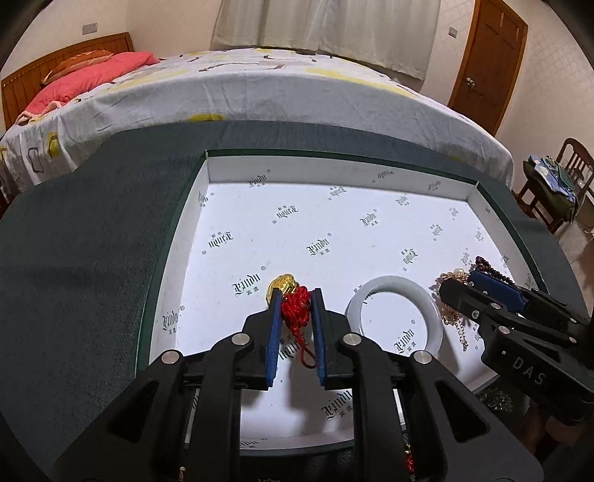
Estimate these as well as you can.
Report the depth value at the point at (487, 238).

204 millimeters.

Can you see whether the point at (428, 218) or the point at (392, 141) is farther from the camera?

The point at (392, 141).

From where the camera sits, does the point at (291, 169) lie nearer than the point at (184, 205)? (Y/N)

N.

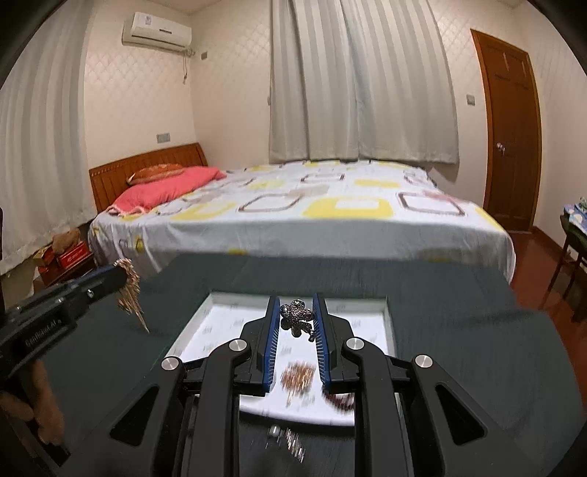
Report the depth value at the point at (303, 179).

1166 millimeters.

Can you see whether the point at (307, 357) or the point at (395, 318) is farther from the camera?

The point at (395, 318).

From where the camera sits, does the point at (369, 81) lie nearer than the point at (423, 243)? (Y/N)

N.

